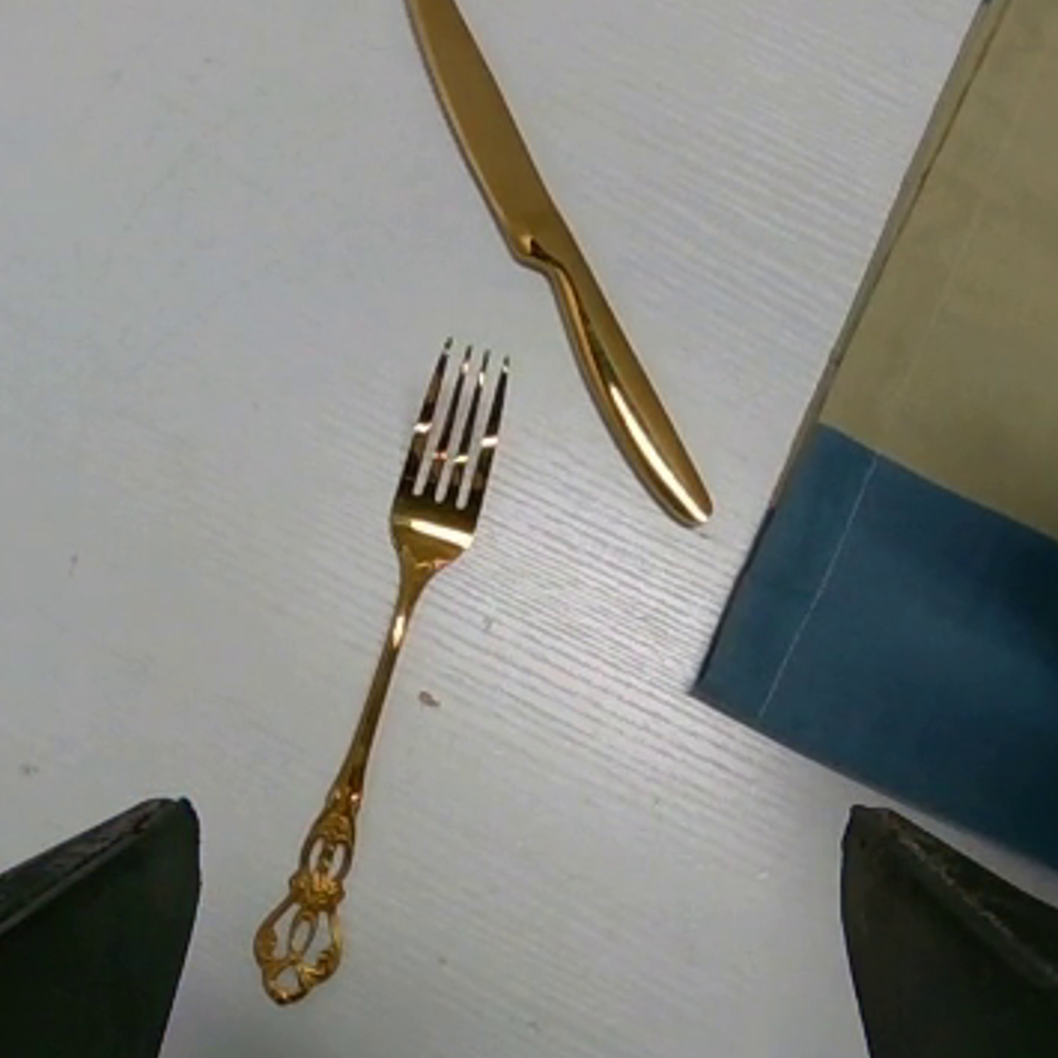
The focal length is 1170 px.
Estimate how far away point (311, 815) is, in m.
0.356
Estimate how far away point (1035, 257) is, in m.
0.391
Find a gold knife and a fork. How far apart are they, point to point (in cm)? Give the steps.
Gold knife: pixel (496, 150), depth ≈ 37.4 cm
Fork: pixel (448, 463), depth ≈ 36.7 cm
Gap across the image ≈ 10.4 cm
Depth gap = 37.4 - 36.7 = 0.7 cm
Straight-line distance = √(gap across the image² + depth gap²) = √(10.4² + 0.7²) = 10.4 cm
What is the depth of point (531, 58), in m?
0.382
